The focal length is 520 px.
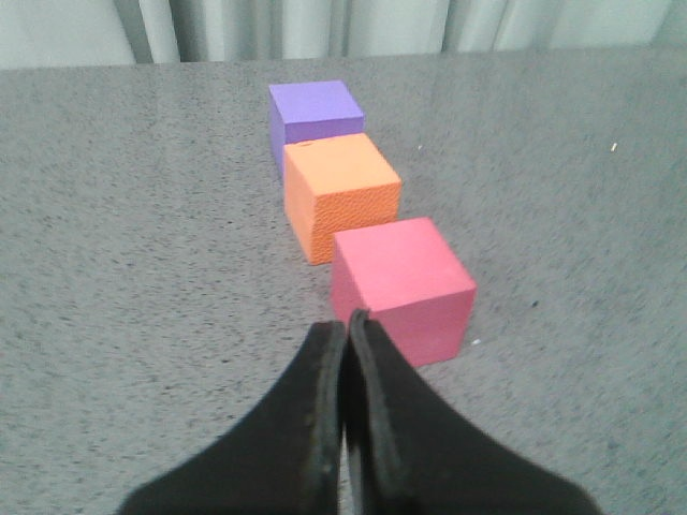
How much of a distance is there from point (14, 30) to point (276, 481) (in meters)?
0.598

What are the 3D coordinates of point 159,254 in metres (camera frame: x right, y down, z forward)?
(-0.123, 0.014, 0.352)

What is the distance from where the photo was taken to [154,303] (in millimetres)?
321

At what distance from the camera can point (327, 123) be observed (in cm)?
38.5

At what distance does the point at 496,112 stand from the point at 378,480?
0.510 metres

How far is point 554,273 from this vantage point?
0.359 meters

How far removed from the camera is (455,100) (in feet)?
1.789

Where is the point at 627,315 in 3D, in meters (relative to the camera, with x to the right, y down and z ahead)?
(0.178, 0.052, 0.333)

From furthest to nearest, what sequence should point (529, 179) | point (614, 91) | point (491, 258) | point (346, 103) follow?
point (614, 91), point (529, 179), point (346, 103), point (491, 258)

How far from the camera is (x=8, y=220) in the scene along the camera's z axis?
0.369 meters

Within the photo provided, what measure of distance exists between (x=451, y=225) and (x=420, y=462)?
0.336 metres

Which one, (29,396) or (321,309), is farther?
(321,309)

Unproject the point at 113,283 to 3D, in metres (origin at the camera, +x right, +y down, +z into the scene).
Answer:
(-0.145, 0.031, 0.331)

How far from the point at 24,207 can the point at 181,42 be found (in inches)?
11.24

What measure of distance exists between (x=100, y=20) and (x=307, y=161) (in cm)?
33.4

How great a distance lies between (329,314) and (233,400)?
0.077m

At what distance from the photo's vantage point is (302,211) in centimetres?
34.5

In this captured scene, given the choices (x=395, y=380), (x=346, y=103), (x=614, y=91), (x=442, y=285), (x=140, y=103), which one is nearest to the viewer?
(x=395, y=380)

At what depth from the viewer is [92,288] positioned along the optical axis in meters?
0.327

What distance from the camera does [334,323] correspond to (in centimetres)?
11.6

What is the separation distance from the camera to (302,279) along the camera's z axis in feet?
1.124

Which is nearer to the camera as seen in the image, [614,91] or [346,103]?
[346,103]

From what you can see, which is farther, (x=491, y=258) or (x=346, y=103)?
(x=346, y=103)
